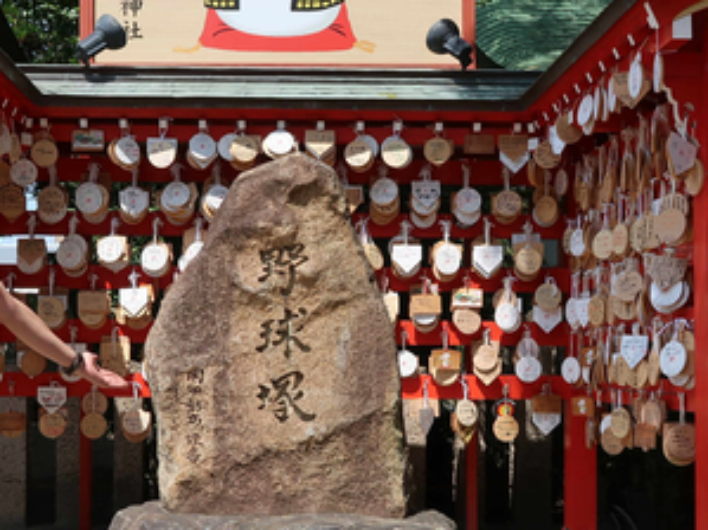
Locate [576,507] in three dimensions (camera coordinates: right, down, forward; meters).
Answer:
(1.53, 1.68, 6.37)

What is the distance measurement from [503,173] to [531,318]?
3.31 feet

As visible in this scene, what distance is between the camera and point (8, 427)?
596 centimetres

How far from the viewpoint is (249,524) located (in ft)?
12.3

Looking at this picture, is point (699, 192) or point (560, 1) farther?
point (560, 1)

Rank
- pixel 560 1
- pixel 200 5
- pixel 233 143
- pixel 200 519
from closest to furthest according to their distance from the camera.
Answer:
pixel 200 519
pixel 233 143
pixel 200 5
pixel 560 1

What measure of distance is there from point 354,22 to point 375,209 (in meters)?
1.82

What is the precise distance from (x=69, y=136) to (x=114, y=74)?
1.70 feet

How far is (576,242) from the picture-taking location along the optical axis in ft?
19.4

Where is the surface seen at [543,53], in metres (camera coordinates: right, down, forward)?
(1.55, -1.73, 7.89)

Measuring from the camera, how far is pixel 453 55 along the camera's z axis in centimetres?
696

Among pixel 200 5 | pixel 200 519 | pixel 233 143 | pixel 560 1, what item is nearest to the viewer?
pixel 200 519

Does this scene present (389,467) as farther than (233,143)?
No

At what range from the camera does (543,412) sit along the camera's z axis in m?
6.20

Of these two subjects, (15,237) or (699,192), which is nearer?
(699,192)

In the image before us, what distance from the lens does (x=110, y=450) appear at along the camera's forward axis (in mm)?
8318

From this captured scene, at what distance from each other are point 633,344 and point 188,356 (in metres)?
2.35

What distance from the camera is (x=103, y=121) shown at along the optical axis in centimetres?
612

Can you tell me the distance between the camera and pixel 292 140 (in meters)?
5.85

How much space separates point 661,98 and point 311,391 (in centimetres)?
235

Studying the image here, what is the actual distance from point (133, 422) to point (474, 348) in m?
2.32

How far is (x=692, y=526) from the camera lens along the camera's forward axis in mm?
6633

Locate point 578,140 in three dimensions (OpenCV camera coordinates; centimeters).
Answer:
(137, -75, 586)
